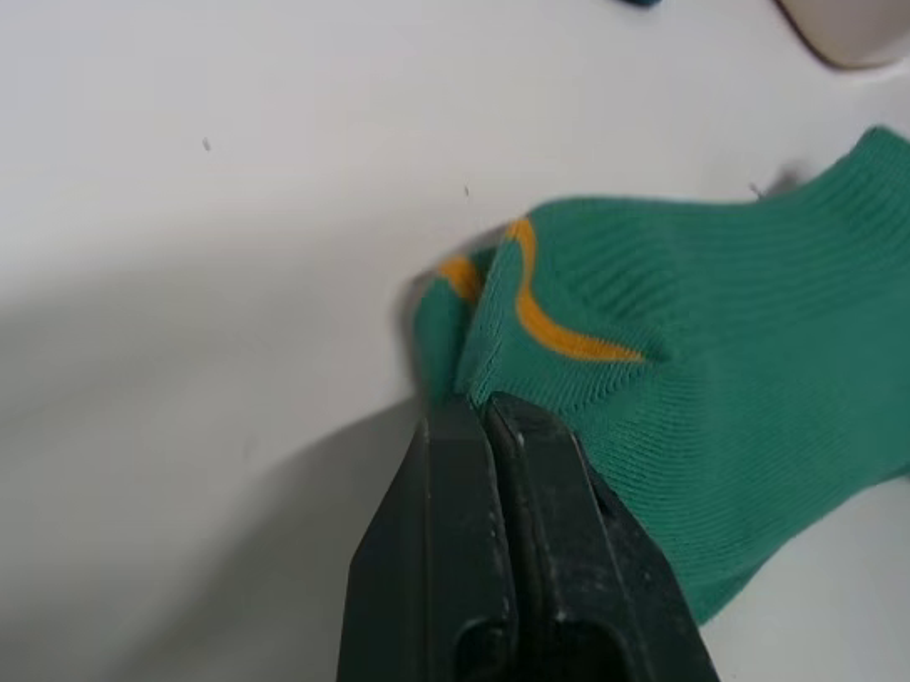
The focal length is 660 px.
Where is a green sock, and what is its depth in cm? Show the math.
Pixel: (746, 363)
Edge pixels: (643, 200), (827, 509)
Size in the image = √((827 − 643)² + (509 − 200)²) = 360 px
Physical size ≈ 7.6 cm
Distance = focal length × physical size ÷ size in the image = 660 × 7.6 ÷ 360 = 13.9 cm
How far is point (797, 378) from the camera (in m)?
0.14
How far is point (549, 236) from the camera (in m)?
0.12
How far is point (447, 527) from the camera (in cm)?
6.3
